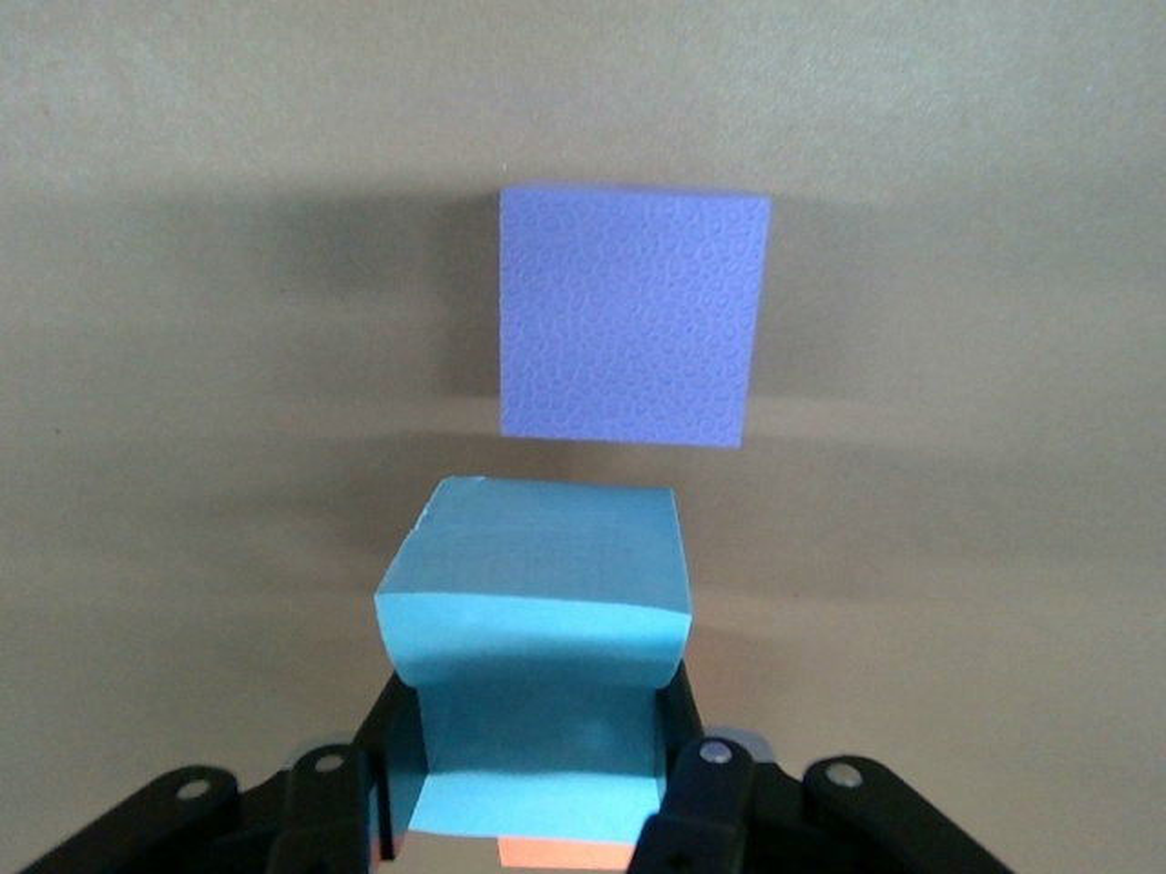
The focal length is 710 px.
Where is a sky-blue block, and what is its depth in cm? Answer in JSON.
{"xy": [536, 609], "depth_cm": 13.3}
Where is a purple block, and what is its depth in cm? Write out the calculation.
Pixel: (629, 283)
Edge pixels: (501, 308), (754, 322)
Span in pixels = sqrt((754 - 501)**2 + (322 - 308)**2) = 253 px
True span ~ 5.9 cm
Distance = focal length * true span / span in pixels = 710 * 5.9 / 253 = 16.6 cm
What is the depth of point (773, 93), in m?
0.198
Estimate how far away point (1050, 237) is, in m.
0.209
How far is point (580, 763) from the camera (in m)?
0.148
